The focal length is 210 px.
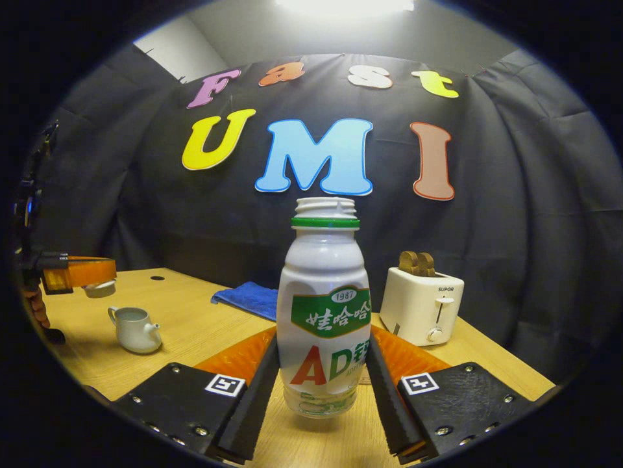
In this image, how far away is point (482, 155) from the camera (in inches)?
19.63

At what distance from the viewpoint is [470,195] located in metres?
0.513

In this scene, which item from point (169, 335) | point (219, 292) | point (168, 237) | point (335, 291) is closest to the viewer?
point (335, 291)

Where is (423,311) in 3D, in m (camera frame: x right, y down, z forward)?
(0.203, 0.159, 0.316)

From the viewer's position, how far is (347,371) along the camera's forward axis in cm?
9.7

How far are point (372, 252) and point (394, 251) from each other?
6.4 cm

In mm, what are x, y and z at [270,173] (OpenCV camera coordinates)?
(-126, -208, 597)

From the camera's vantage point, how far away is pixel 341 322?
0.093 meters

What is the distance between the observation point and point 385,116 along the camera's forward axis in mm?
572

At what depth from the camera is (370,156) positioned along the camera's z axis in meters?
0.561

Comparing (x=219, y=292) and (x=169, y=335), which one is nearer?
(x=169, y=335)

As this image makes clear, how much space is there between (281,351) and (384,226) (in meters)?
0.508

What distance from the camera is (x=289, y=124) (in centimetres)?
61.2

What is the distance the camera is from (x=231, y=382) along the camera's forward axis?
0.200 ft

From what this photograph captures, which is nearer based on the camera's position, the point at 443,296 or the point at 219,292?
the point at 443,296

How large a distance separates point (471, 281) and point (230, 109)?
1.166 meters

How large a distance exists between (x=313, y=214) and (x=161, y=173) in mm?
936
